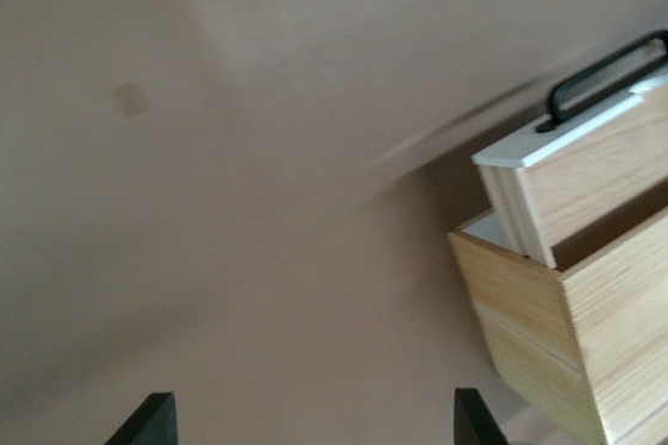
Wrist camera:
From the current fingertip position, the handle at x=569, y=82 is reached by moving 222 millimetres right, 169 millimetres up and 300 millimetres forward.
